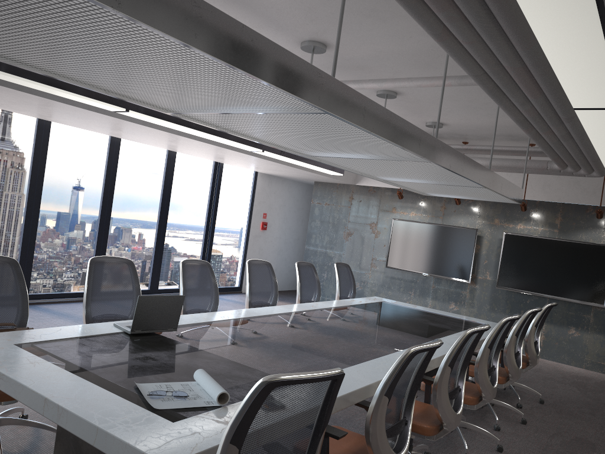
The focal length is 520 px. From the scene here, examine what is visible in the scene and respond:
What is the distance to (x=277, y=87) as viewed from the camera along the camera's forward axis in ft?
8.18

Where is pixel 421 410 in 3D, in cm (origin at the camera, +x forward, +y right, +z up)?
(375, 85, -131)

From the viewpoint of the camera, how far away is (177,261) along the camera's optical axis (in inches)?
376

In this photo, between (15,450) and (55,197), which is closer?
(15,450)

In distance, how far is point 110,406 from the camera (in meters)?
2.33

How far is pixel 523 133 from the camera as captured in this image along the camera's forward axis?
24.7 ft

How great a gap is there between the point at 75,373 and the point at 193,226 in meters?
7.17

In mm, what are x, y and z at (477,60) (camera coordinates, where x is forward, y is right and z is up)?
(3216, 1075, 1021)

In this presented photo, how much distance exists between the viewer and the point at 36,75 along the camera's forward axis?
4.09 metres

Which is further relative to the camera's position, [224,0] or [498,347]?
[498,347]

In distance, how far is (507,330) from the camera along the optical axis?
445cm

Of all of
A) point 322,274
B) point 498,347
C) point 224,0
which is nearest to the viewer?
point 224,0

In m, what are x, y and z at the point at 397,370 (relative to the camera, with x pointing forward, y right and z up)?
(2.57, 0.47, -0.70)

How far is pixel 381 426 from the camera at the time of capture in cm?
260

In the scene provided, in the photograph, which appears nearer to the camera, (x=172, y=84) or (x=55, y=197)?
(x=172, y=84)

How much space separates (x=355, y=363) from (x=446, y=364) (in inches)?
25.0

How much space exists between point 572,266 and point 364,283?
3.72 m

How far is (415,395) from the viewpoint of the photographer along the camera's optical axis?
9.60ft

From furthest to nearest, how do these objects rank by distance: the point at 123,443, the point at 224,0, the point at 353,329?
the point at 353,329, the point at 224,0, the point at 123,443

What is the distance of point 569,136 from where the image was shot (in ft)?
16.4

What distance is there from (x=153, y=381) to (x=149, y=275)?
21.6ft

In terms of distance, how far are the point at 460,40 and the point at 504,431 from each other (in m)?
3.67

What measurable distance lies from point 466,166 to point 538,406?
292 cm
